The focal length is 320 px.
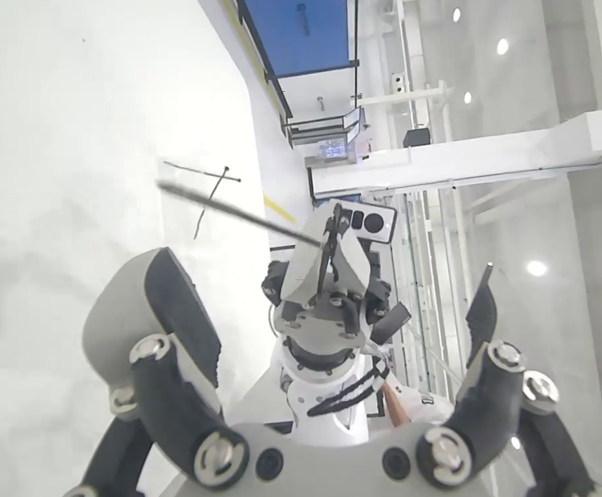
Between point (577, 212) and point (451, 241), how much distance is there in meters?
2.047

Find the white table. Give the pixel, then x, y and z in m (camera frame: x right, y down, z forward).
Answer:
[44,79], at (-0.168, -0.111, 0.212)

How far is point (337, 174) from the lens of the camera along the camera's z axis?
3673 mm

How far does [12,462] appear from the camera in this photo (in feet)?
0.529

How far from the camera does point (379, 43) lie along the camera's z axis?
167.73 inches

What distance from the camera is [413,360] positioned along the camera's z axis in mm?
5174

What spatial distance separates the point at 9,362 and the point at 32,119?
144mm

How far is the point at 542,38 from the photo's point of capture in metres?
2.748

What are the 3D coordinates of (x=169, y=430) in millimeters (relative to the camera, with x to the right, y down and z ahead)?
(-30, 41, 72)

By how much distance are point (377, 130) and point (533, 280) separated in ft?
9.601

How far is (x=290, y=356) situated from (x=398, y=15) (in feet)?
17.166

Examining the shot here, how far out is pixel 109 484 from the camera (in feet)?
0.238

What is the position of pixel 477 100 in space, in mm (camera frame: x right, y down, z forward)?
(2304, -1938, 3781)

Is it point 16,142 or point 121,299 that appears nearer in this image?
point 121,299

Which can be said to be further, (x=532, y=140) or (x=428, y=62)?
(x=428, y=62)

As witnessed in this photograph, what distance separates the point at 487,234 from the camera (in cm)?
409.8

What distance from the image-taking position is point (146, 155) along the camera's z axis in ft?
1.042

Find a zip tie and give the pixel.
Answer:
(232, 208)

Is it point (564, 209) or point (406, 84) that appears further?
point (406, 84)
